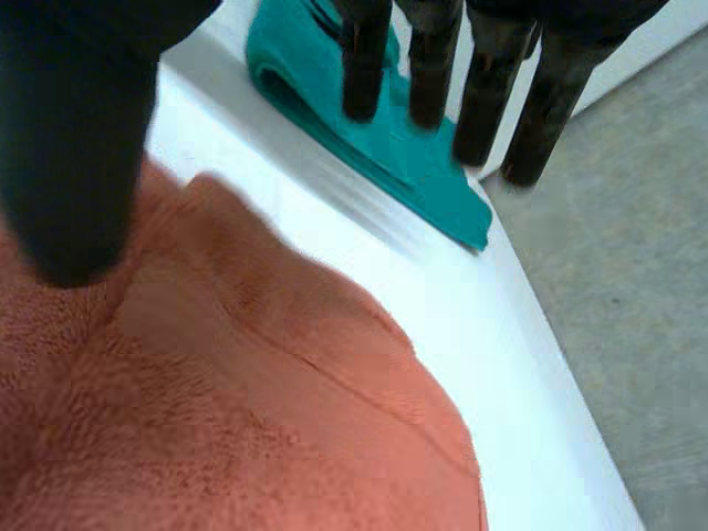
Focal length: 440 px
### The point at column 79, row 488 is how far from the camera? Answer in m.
Maybe 0.113 m.

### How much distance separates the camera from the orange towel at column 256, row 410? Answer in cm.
About 16.4 cm from the camera.

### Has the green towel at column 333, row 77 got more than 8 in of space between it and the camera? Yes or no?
Yes

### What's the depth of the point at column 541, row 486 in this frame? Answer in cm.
33.1 cm or so.

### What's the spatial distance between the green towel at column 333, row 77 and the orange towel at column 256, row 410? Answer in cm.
Just about 34.2 cm.

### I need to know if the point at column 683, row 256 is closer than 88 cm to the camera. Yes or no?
Yes

